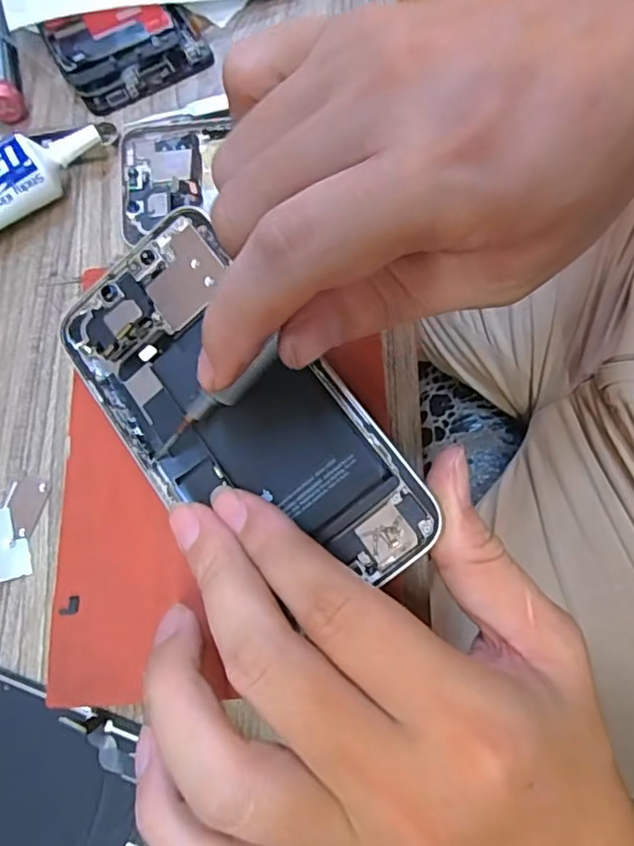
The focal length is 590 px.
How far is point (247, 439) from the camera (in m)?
0.193
